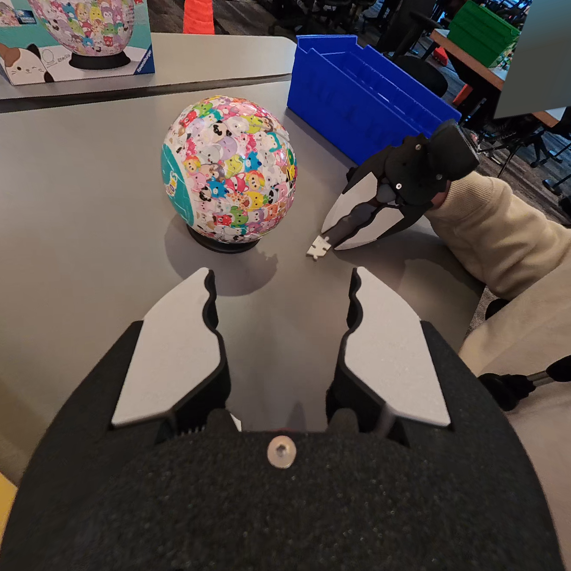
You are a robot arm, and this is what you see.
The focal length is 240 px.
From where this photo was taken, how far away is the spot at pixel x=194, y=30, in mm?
approximately 1428 mm
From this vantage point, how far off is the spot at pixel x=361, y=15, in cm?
approximately 363.5 cm
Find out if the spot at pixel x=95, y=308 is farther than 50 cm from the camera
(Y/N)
N
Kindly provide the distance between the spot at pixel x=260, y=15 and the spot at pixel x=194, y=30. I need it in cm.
approximately 172.9 cm
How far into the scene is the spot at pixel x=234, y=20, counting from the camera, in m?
approximately 2.265 m
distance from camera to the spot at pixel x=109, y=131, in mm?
approximately 310 mm
